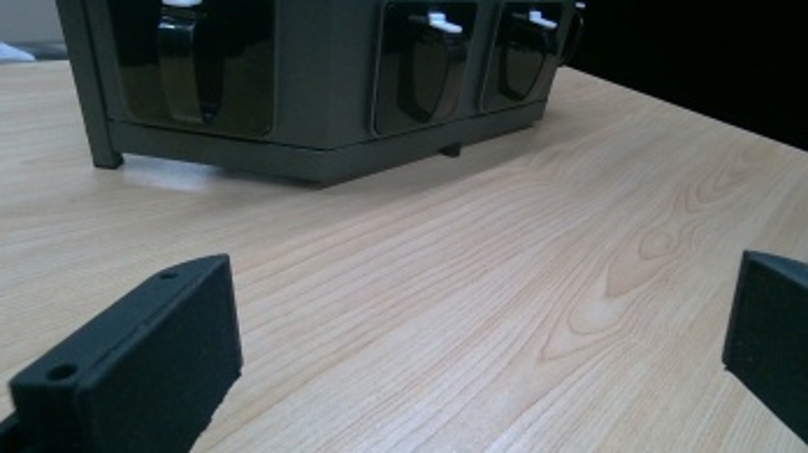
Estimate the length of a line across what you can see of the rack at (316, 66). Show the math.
True size ≈ 36.1 cm
Opposite edges: (73, 72), (556, 72)
Size in the image = 556 − 73 = 483 px
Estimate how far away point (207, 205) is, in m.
0.30
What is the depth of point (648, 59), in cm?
97.3
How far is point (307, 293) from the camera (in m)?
0.25
